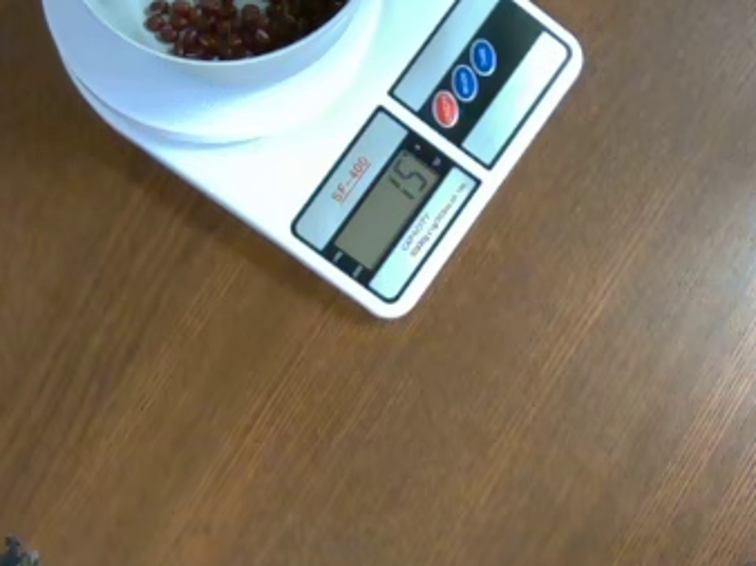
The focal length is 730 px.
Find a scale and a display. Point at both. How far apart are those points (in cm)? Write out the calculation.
Scale: pixel (356, 155), depth ≈ 31.2 cm
Display: pixel (405, 184), depth ≈ 31.5 cm
Gap in the image plane ≈ 2.4 cm
Depth gap = 31.5 − 31.2 = 0.3 cm
Distance = √(gap in the image plane² + depth gap²) = √(2.4² + 0.3²) = 2.4 cm
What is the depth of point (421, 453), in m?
0.324
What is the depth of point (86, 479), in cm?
32.2
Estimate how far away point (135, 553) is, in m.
0.319
